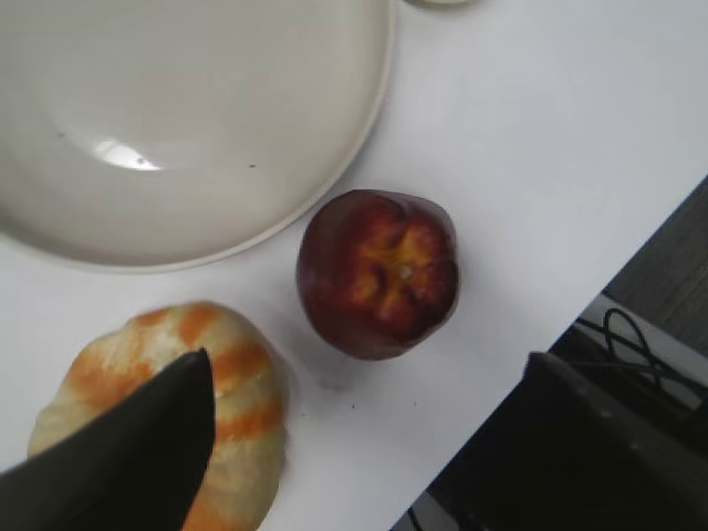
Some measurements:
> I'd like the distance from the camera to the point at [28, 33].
235 millimetres
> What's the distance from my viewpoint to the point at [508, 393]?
285 millimetres
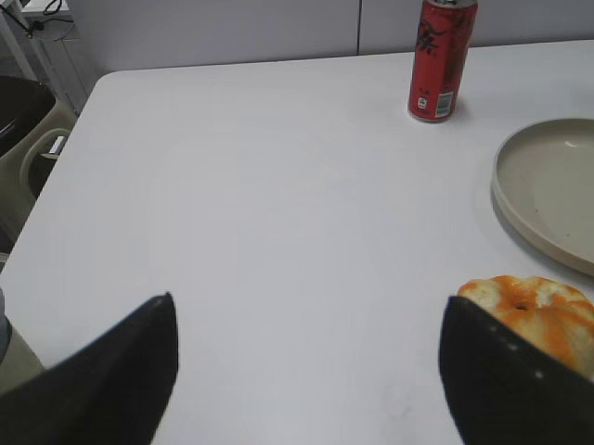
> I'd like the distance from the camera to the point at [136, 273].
415 millimetres
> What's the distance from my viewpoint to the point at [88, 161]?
526 millimetres
